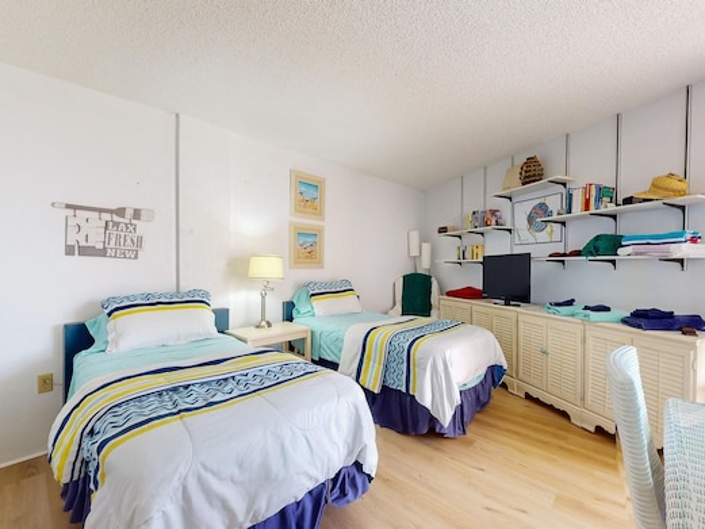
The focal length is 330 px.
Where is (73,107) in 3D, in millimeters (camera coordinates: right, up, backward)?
(-1914, 1086, -2472)

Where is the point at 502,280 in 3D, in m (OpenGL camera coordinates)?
(1.57, -0.17, -3.36)

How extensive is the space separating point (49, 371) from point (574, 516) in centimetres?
325

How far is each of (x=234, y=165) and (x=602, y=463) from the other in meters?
3.68

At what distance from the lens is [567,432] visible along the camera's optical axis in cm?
234

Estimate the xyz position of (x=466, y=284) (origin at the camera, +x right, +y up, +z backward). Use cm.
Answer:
(152, -27, -432)

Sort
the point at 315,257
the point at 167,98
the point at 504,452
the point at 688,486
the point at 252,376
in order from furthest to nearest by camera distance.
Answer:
1. the point at 315,257
2. the point at 167,98
3. the point at 504,452
4. the point at 252,376
5. the point at 688,486

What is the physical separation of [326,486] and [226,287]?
2.15m

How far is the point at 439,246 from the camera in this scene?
477 cm

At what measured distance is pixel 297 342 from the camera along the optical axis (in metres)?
3.49

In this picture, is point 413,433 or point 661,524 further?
point 413,433

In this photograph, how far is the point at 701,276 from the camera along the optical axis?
7.05 ft

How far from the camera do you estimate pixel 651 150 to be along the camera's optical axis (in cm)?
243

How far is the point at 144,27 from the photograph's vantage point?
1.86m

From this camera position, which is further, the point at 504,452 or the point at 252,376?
the point at 504,452

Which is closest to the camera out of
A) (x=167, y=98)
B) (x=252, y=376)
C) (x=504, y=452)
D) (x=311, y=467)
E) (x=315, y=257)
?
(x=311, y=467)

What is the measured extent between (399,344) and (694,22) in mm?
2471

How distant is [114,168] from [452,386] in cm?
292

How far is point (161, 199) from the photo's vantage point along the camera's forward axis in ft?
9.33

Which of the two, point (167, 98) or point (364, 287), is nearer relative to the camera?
point (167, 98)

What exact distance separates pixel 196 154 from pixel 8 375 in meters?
1.97

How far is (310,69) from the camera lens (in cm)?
215

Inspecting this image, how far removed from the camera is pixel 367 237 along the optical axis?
4.42 meters
